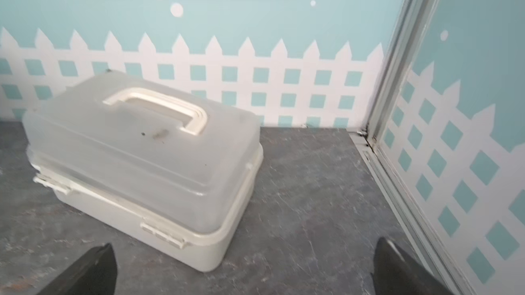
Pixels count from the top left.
<question>From the wrist camera view, how far is the pale loop handle seen at (177, 105) from the fingertips? No need to be exact. Reply in plain English.</question>
<answer>Distance from the claw tips to the pale loop handle seen at (177, 105) is estimated at 11 inches.</answer>
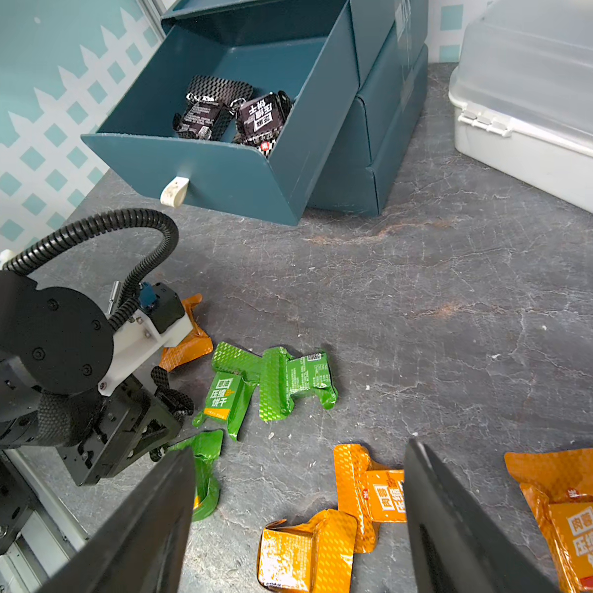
<question>From the wrist camera view, how far is the teal drawer seen at (282, 44) from the fingertips? No need to be exact. Reply in plain English.</question>
<answer>Distance from the claw tips to the teal drawer seen at (282, 44) is estimated at 15 inches.</answer>
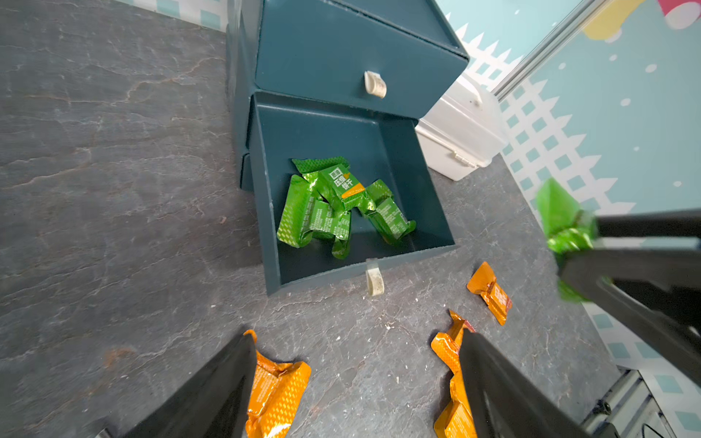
<question>From the wrist camera view, how far is the drawer seen at (320, 44) from the fingertips? No need to be exact. Reply in plain English.</question>
<answer>Distance from the claw tips to the drawer seen at (320, 44) is estimated at 7 inches.</answer>
